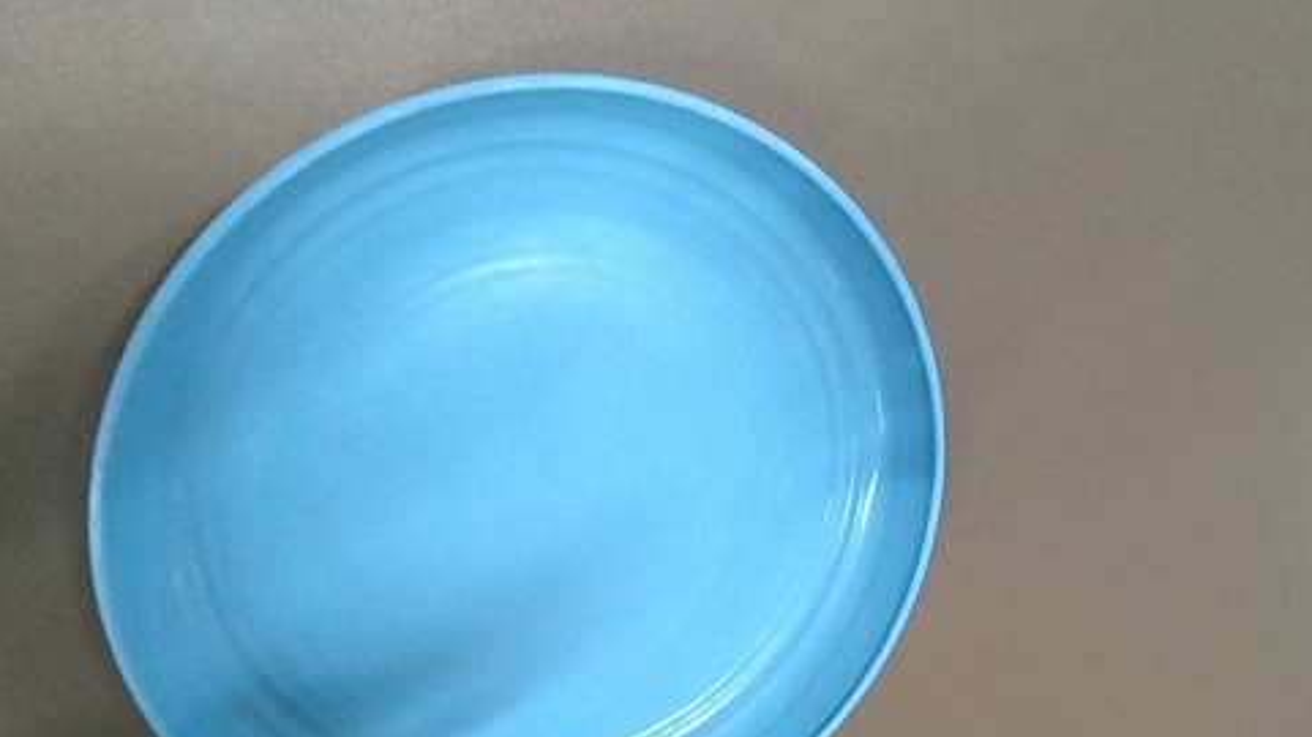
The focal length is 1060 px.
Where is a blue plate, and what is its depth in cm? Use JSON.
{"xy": [516, 476], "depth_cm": 25.6}
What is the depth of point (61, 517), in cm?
22.9
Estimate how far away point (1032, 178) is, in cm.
28.8
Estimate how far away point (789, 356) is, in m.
0.270
